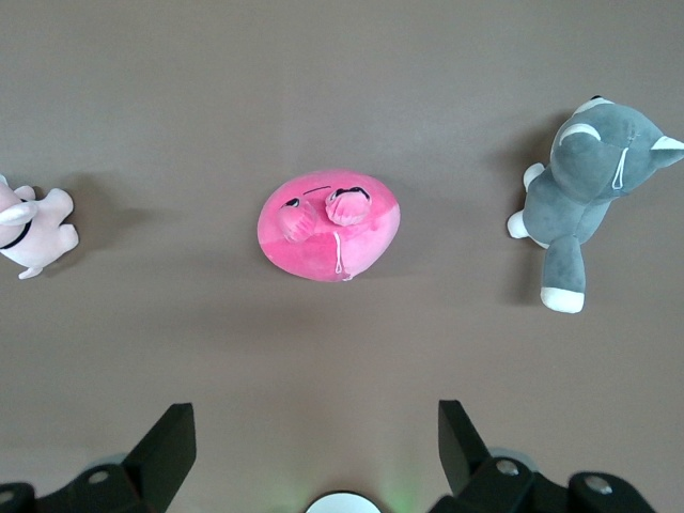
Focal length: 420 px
**Could you tell me how far apart pixel (309, 31) and pixel (219, 461) really are?**
70.8 centimeters

**Depth of pixel (363, 485) from the viewer?**
71.4 centimeters

**which of pixel (219, 461) and pixel (57, 91) does the camera see from farther away**
pixel (219, 461)

**Pixel (309, 31) and pixel (58, 320): how much farther off is the second one?**
9.0 centimeters

**what depth is pixel (554, 127) at**
59.8 centimeters

**What distance separates pixel (131, 433) from pixel (58, 320)?**
22.9 centimeters

**Tell me how far into the scene pixel (131, 433) sits, measured from the camera.**
70.9 centimeters

